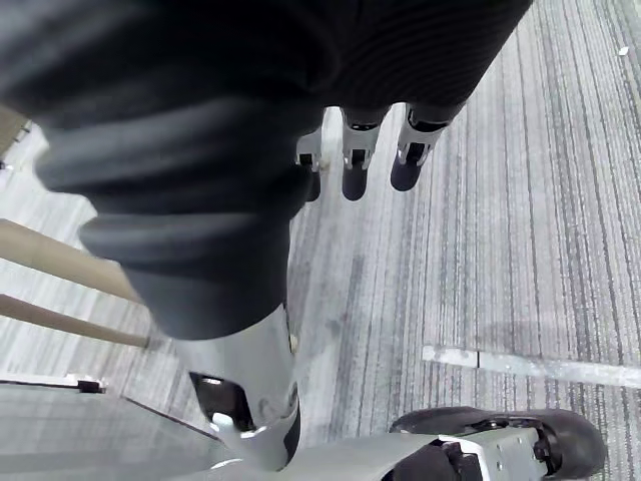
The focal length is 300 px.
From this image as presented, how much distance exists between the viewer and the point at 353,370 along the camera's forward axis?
0.41m

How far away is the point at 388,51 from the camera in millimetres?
63

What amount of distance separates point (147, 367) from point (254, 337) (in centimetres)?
71.3

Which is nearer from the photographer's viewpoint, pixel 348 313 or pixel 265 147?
pixel 265 147

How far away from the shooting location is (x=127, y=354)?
2.299 ft

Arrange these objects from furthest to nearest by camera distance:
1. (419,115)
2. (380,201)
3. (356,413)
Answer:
(380,201) → (356,413) → (419,115)

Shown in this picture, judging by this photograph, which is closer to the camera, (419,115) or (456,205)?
(419,115)

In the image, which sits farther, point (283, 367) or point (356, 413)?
point (356, 413)

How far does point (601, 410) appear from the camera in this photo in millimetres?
286

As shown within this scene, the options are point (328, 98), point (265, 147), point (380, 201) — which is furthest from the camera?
point (380, 201)

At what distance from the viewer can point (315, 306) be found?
483 mm

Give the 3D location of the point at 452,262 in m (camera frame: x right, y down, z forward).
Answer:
(0.185, 0.014, 0.403)

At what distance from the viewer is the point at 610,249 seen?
0.32 m

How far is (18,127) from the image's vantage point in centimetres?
22.8

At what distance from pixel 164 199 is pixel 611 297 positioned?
428 millimetres

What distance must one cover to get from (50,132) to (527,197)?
465 millimetres

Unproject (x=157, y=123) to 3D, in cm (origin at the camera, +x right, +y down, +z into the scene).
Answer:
(-2.1, -1.7, 4.1)

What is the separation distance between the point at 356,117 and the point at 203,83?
95 mm

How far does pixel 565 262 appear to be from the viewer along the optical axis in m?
0.34

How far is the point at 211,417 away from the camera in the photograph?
2.66 inches

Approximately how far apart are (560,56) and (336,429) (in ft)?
1.99

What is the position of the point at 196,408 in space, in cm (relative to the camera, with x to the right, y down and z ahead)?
(-20.3, 27.5, 53.2)

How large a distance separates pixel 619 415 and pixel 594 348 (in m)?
0.06
